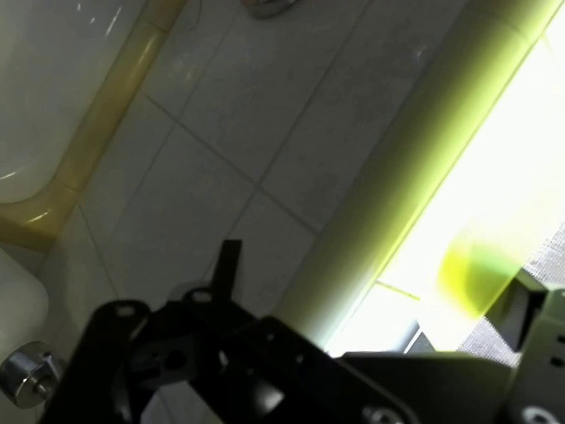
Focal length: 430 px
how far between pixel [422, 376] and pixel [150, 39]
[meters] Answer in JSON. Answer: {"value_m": 0.336}
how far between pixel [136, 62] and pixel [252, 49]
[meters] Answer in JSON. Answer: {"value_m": 0.145}
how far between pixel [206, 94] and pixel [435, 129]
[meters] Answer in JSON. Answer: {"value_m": 0.167}
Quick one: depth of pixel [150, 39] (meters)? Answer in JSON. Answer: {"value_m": 0.346}
